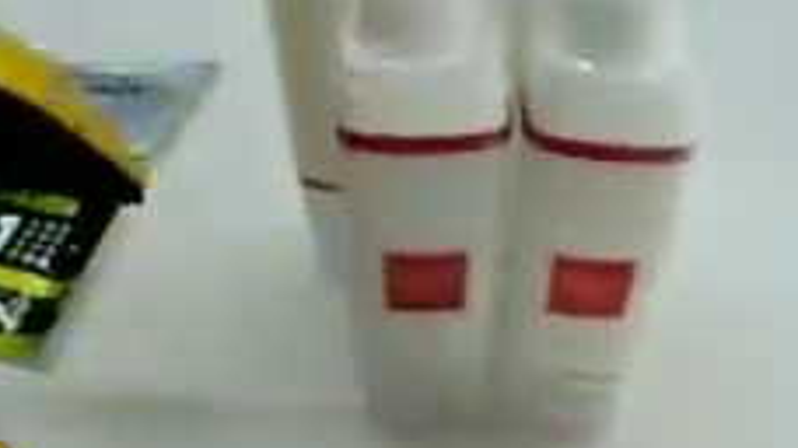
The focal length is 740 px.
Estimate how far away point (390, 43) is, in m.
0.105
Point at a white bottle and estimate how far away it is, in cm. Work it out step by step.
Location: (425, 92)
Edge pixels: (344, 157), (505, 157)
Span in pixels = 505 - 344 = 161 px
True span ≈ 2.5 cm
Distance = focal length * true span / span in pixels = 740 * 2.5 / 161 = 11.5 cm
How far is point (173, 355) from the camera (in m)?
0.183
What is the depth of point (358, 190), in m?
0.119
